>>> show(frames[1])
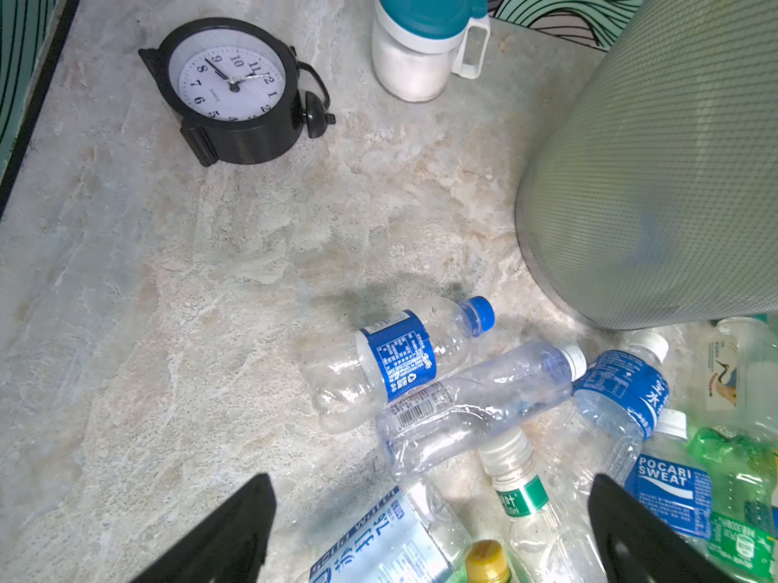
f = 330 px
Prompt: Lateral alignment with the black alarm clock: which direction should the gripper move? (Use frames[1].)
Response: left

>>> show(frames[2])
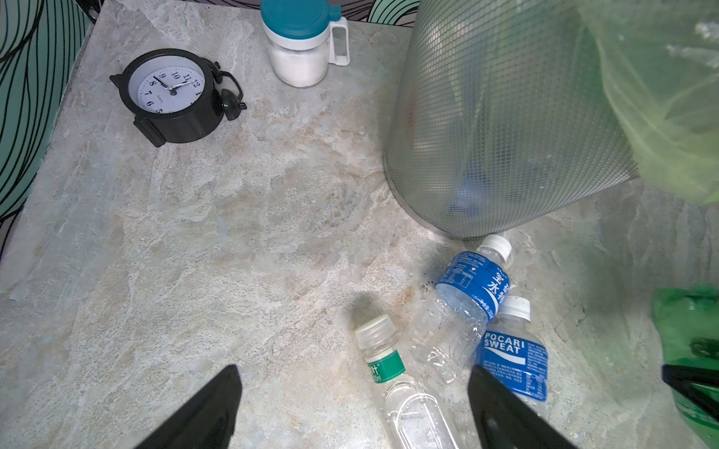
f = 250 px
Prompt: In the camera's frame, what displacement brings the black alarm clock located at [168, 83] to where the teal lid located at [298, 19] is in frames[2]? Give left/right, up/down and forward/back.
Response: right by 16.7 centimetres; up by 6.3 centimetres; back by 1.6 centimetres

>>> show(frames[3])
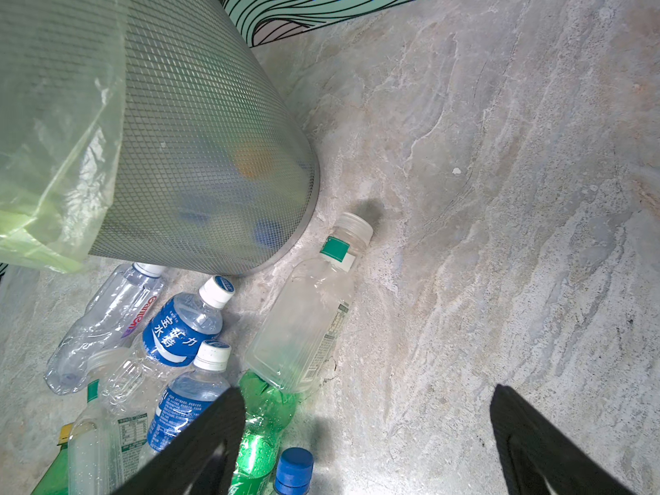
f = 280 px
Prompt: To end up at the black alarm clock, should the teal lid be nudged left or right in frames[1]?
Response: left

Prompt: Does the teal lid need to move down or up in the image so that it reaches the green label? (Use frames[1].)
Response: down

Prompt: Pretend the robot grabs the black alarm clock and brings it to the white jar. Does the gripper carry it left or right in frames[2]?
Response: right

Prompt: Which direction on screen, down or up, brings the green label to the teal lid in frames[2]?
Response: up

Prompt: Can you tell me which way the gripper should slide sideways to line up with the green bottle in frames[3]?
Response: left

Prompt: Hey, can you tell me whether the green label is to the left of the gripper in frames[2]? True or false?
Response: false

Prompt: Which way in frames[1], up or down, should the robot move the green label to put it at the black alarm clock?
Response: up

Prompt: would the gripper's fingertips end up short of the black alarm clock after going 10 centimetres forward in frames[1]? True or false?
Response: true

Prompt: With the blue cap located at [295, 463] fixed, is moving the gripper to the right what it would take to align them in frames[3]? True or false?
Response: false

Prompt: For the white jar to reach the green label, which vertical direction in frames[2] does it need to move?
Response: down

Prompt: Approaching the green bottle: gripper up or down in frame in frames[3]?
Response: down

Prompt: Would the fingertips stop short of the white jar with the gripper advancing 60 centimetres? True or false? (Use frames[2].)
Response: false

